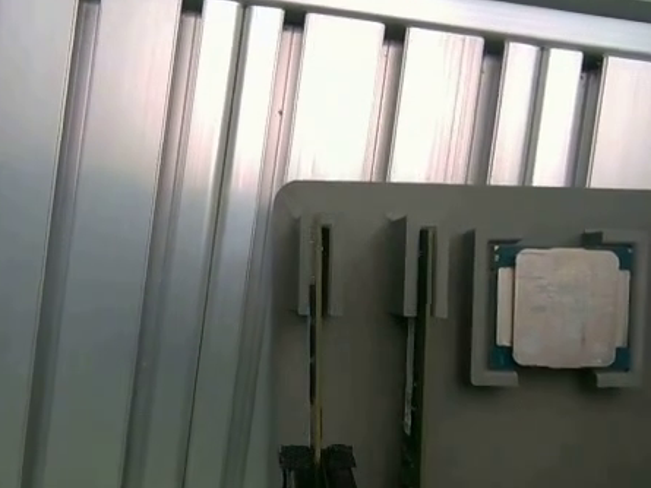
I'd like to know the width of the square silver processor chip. 0.043 m.
